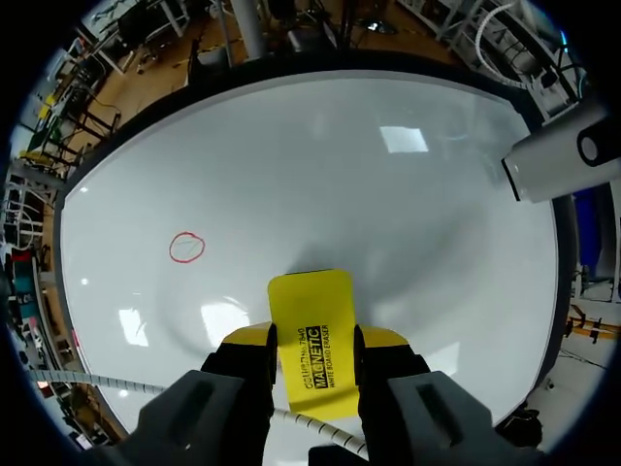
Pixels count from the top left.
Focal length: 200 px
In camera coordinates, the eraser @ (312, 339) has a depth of 9.8 cm.
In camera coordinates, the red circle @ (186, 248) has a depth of 15.0 cm.
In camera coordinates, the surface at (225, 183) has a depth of 15.3 cm.
